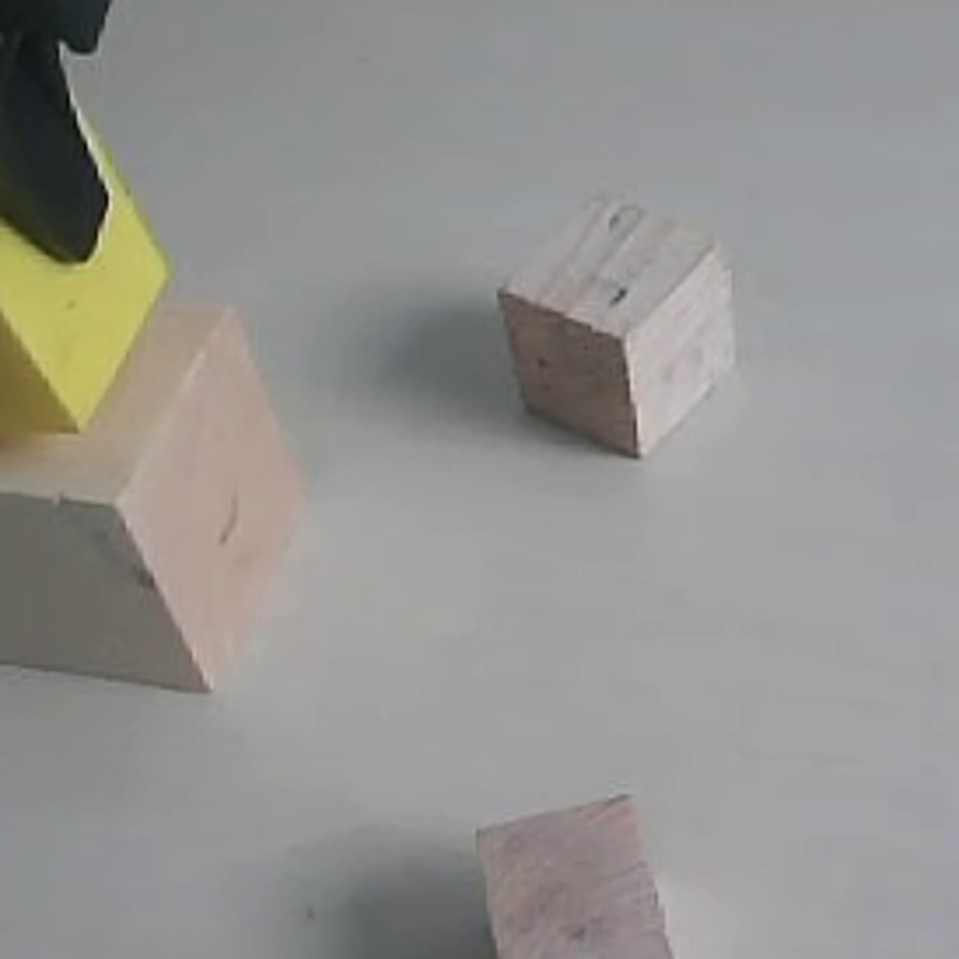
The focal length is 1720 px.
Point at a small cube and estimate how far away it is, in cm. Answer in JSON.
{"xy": [617, 316], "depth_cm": 49.6}
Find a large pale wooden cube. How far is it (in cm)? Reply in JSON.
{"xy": [113, 551], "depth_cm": 45.7}
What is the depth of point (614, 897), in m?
0.387
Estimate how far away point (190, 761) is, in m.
0.487
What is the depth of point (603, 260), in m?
0.513
